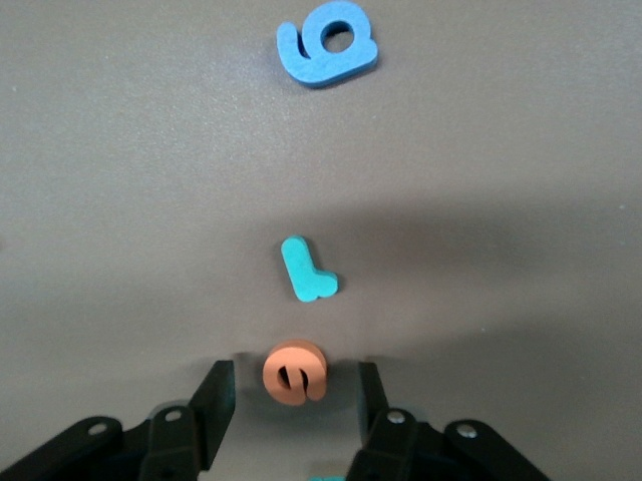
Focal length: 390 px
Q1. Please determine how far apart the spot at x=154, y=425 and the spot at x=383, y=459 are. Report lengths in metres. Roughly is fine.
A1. Roughly 0.07 m.

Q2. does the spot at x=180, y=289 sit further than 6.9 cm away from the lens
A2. Yep.

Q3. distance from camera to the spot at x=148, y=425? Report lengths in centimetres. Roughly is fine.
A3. Roughly 12 cm.

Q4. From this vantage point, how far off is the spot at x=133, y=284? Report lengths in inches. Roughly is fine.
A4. Roughly 6 in.

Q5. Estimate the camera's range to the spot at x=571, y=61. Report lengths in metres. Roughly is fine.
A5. Roughly 0.14 m.

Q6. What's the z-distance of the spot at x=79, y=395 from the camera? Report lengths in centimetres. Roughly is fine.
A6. Roughly 17 cm.

